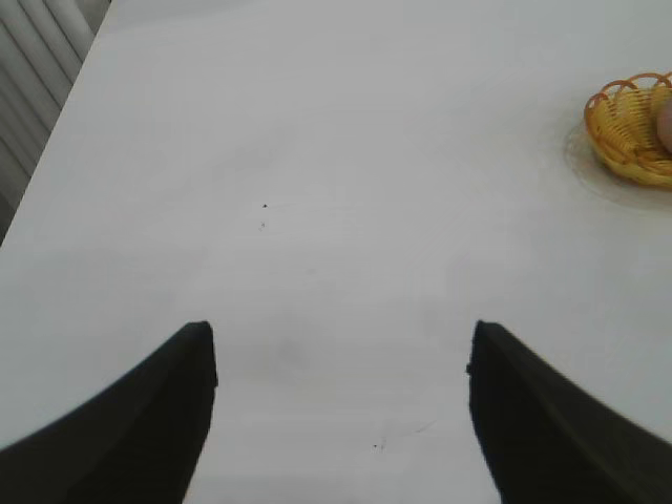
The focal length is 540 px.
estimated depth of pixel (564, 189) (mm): 432
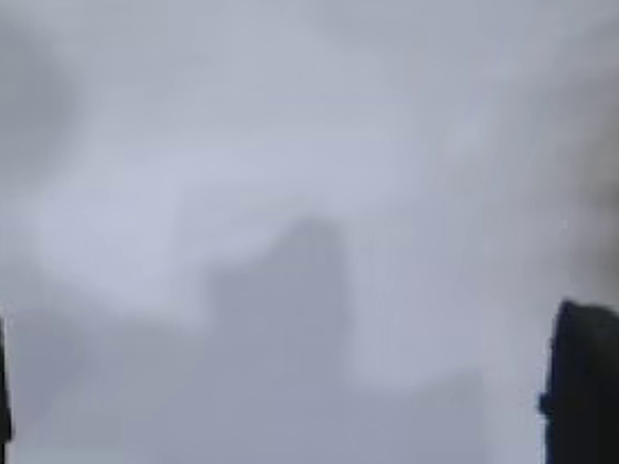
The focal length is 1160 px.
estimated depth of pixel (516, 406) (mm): 215
